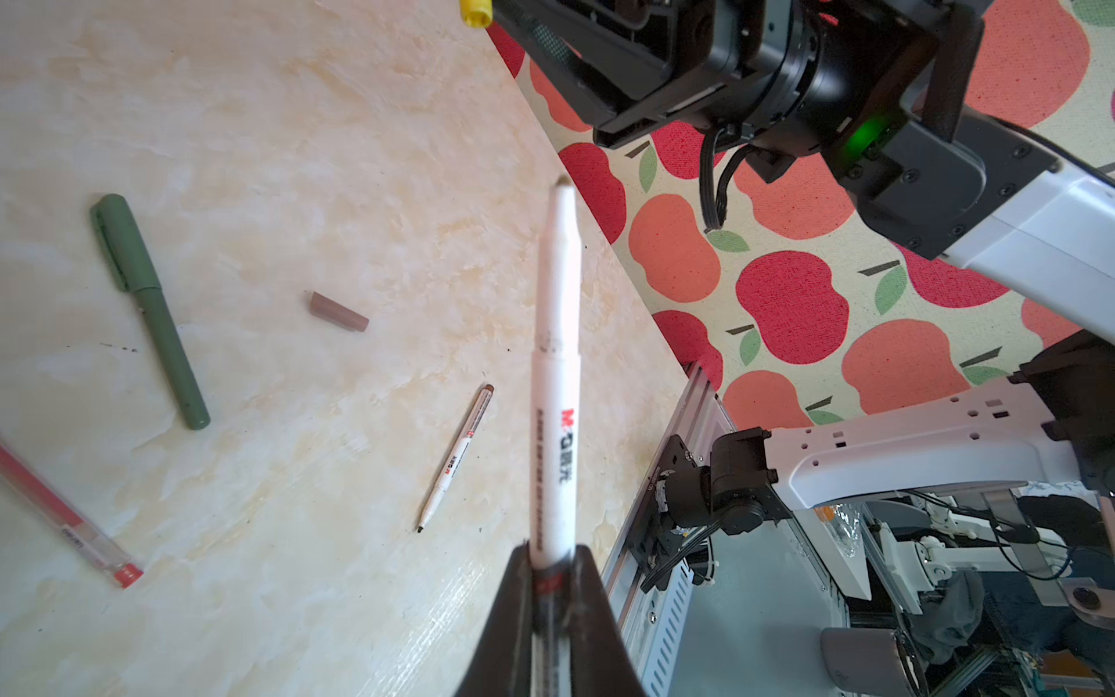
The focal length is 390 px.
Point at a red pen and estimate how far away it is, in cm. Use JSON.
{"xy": [99, 543], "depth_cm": 18.2}
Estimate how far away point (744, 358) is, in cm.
70.4
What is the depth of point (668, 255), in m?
0.703
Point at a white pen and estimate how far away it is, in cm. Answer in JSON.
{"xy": [466, 434], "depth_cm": 33.7}
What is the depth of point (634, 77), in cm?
14.0
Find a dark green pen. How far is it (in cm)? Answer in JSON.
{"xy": [114, 223], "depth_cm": 22.3}
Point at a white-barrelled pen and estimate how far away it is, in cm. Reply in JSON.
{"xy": [555, 361], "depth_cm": 7.8}
